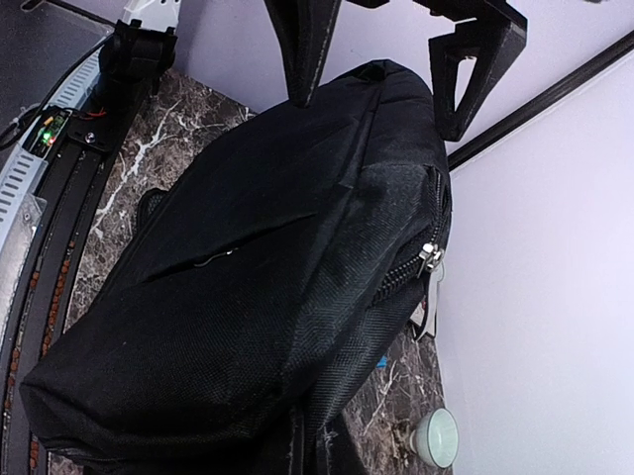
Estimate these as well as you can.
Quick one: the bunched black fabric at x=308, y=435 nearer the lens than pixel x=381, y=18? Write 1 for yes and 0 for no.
1
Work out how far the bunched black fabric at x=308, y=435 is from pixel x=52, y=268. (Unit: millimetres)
About 341 mm apart.
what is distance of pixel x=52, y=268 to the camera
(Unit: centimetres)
28.3 cm from the camera.
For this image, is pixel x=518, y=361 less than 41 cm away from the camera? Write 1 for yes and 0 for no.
0
